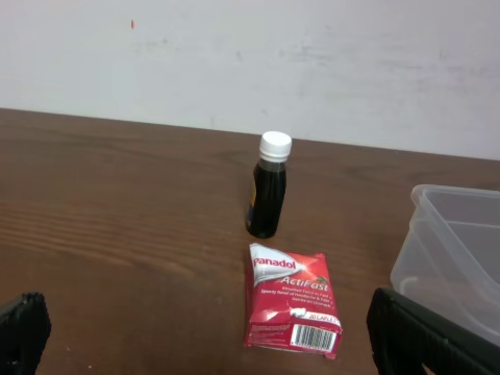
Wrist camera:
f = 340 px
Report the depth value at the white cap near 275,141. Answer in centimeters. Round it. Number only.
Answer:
32
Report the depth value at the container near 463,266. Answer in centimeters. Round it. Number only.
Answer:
22
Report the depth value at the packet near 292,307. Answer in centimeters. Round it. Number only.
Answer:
25
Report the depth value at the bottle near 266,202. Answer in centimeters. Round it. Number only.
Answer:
34
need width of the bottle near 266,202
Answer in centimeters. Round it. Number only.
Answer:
3
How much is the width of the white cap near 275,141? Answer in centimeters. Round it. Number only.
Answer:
3
